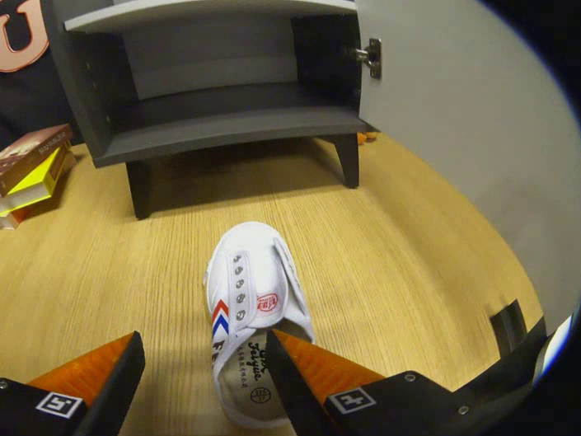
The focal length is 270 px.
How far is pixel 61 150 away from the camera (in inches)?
15.45

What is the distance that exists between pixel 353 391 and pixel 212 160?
477mm

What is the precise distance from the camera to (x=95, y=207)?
1.170 ft

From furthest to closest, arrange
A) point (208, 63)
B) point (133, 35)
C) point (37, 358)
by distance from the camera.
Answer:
point (208, 63), point (133, 35), point (37, 358)

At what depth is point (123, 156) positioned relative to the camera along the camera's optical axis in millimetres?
256

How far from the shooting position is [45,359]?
0.507 ft

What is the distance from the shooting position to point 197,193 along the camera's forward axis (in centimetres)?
39.6

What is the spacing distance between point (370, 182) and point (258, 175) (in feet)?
0.63

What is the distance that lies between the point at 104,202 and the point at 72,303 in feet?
0.72

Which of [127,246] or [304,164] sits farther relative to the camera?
[304,164]

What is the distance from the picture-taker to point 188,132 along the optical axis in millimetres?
295

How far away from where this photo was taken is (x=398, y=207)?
1.312ft

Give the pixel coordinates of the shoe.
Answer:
(252, 308)

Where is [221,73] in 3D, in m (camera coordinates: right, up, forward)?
(-0.123, 0.361, 0.496)

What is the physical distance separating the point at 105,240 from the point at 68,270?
73 millimetres

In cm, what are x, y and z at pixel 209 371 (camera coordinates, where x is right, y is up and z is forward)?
(-6.0, -15.5, 19.4)

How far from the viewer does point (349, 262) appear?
310 millimetres

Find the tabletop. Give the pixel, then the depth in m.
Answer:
(66,292), 0.228 m

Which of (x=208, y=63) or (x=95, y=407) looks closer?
(x=95, y=407)

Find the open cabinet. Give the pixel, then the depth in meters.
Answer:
[205,69], 0.478 meters
